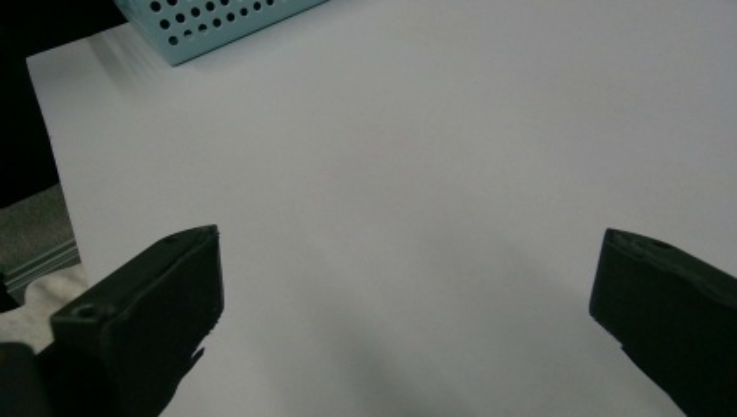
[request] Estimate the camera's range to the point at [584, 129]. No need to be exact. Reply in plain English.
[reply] The camera is 0.23 metres from the point at [584, 129].
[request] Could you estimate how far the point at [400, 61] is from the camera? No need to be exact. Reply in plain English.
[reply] About 0.31 metres.
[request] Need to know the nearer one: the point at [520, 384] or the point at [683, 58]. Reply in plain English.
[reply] The point at [520, 384] is closer.
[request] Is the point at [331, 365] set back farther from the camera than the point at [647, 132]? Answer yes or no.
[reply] no
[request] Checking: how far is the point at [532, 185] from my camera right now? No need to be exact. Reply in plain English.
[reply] 0.21 metres or so.
